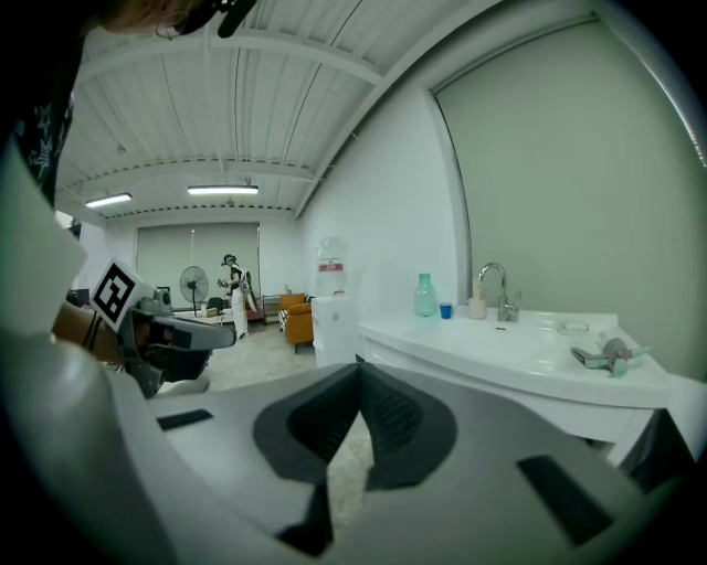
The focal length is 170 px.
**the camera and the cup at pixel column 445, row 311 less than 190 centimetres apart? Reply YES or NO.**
YES

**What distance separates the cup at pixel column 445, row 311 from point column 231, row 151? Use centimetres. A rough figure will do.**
about 323 centimetres

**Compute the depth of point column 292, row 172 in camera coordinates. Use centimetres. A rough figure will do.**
about 244 centimetres

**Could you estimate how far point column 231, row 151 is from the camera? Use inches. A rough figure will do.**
about 69 inches

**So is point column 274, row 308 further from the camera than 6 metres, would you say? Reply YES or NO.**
NO

